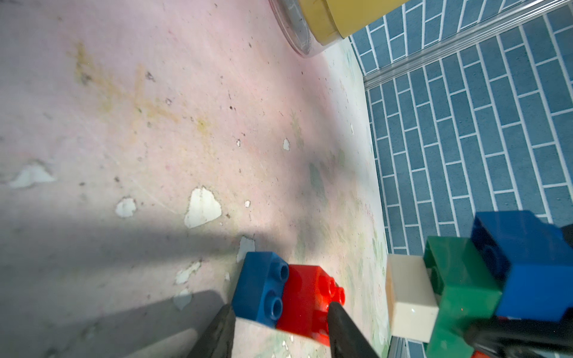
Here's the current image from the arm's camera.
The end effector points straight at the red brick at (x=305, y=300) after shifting 12 millimetres to the right and 0 millimetres up.
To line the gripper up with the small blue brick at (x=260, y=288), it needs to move 9 millimetres to the left.
